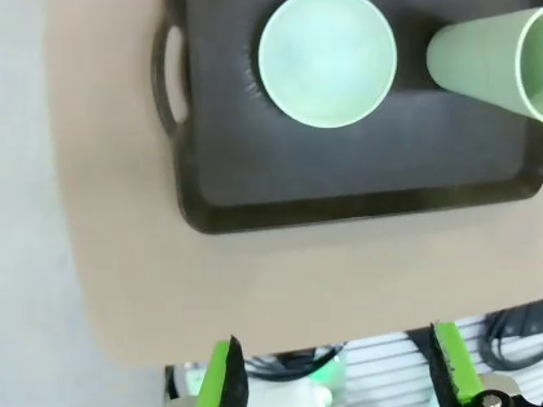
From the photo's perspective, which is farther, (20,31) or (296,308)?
(20,31)

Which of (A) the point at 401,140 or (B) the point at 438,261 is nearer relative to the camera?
(A) the point at 401,140

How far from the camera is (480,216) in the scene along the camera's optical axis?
493 millimetres

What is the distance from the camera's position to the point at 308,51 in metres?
0.399

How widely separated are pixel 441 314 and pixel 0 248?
127.3cm

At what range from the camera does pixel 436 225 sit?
0.488 metres

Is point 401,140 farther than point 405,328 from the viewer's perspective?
No

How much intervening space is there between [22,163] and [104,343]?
94.6 cm

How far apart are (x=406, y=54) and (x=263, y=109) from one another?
14.8 cm

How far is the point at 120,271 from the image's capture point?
0.452 metres

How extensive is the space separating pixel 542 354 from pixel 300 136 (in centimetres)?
70.5

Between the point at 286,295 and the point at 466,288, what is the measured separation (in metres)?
0.218

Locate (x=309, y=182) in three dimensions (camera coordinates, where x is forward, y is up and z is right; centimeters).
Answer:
(44.8, 2.0, 3.6)

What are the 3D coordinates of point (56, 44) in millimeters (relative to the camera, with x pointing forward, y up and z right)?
(377, 140, -196)

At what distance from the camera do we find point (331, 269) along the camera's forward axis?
0.484 metres

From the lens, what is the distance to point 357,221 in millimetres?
471

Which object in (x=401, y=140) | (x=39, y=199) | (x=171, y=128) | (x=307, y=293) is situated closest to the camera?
(x=171, y=128)

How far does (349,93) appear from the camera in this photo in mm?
400

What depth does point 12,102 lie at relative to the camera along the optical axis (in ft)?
3.804

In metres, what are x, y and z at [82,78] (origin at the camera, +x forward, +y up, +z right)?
(0.390, 0.111, -0.172)

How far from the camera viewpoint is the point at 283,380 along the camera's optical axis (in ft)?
2.064

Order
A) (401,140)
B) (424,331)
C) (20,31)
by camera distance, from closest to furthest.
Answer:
(401,140)
(424,331)
(20,31)

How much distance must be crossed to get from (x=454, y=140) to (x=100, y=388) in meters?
1.451
